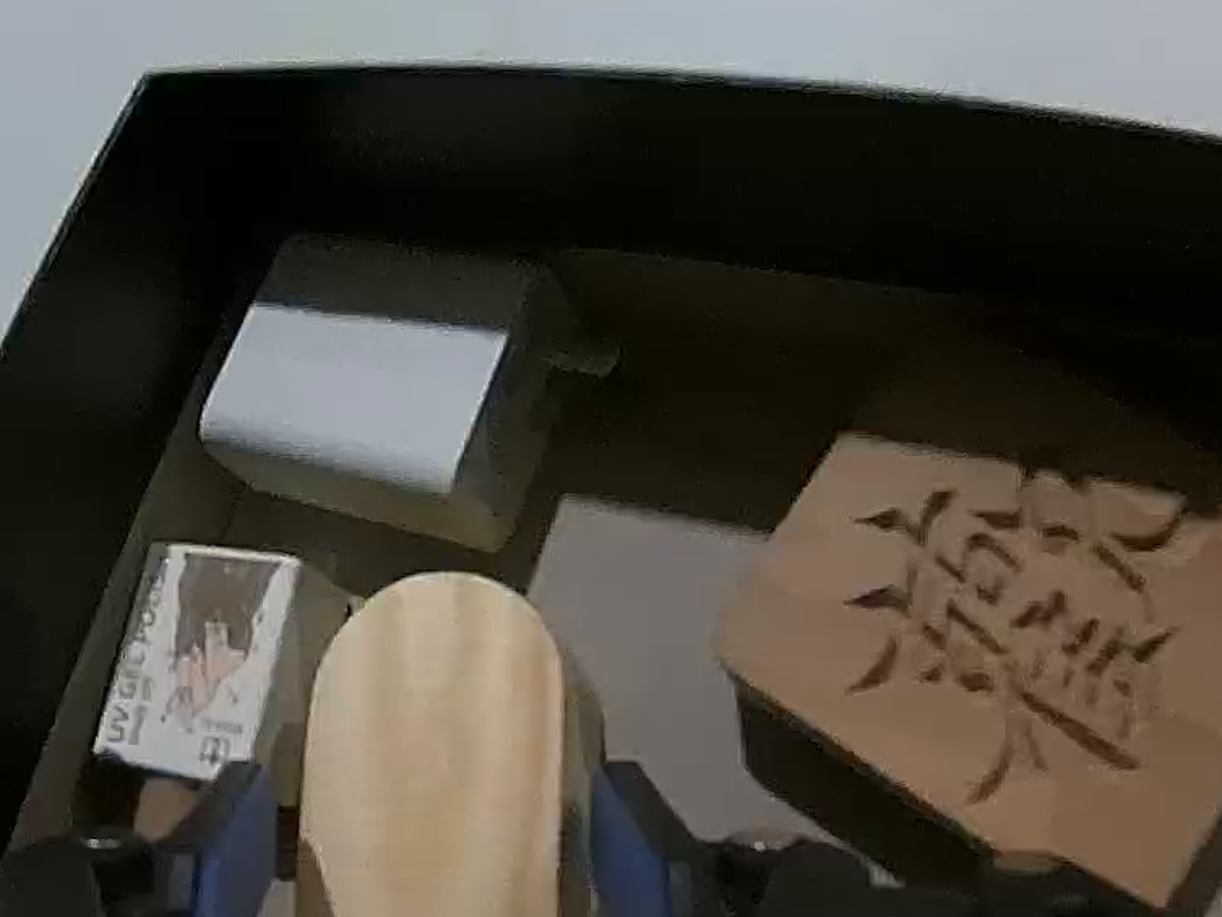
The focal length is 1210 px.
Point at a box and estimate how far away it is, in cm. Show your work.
Pixel: (228, 640)
Edges: (192, 780), (256, 550)
Size in the image = sqrt((256 - 192)**2 + (780 - 550)**2) = 239 px
Real size ~ 3.9 cm
Distance = focal length * real size / size in the image = 1210 * 3.9 / 239 = 19.7 cm
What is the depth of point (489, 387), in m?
0.186
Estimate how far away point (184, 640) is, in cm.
19.4
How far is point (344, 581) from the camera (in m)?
0.212
